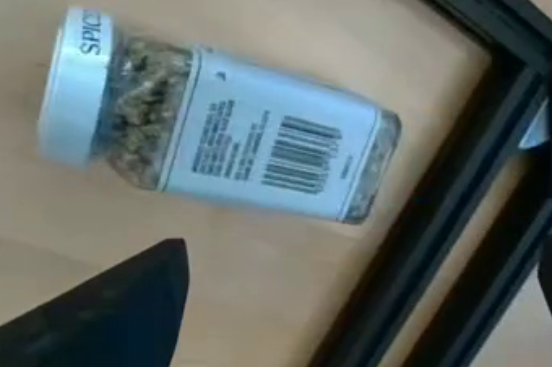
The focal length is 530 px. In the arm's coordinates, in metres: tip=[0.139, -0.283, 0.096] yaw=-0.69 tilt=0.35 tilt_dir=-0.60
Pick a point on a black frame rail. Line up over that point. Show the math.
Black frame rail: pixel (447, 312)
Spot straight below the gripper: (277, 180)
Gap right in the picture ≈ 0.100 m
Gap up in the picture ≈ -0.095 m
Picture right, in the arm's axes = (cos(yaw), sin(yaw)) = (cos(-0.69), sin(-0.69)) = (0.771, -0.637)
Picture up, in the arm's axes = (-sin(yaw), cos(yaw)) = (0.637, 0.771)
Move = gap right · picture right + gap up · picture up = 0.100 · (0.771, -0.637) + (-0.095) · (0.637, 0.771) = (0.017, -0.137) m
Target = tip + move = (0.139, -0.283) + (0.017, -0.137) = (0.156, -0.420) m
Length of the move = √(0.017² + (-0.137)²) = 0.138 m
Lined up already (within 0.02 m)? 0.138 ≥ 0.02, so no
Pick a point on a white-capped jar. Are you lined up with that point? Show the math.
White-capped jar: pixel (216, 138)
Spot straight below the gripper: (277, 180)
Gap right in the picture ≈ -0.018 m
Gap up in the picture ≈ 0.016 m
Picture right, in the arm's axes = (cos(yaw), sin(yaw)) = (cos(-0.69), sin(-0.69)) = (0.771, -0.637)
Picture up, in the arm's axes = (-sin(yaw), cos(yaw)) = (0.637, 0.771)
Move = gap right · picture right + gap up · picture up = -0.018 · (0.771, -0.637) + 0.016 · (0.637, 0.771) = (-0.004, 0.024) m
Target = tip + move = (0.139, -0.283) + (-0.004, 0.024) = (0.135, -0.259) m
Length of the move = √((-0.004)² + 0.024²) = 0.024 m
Lined up (within 0.02 m)? 0.024 ≥ 0.02, so no
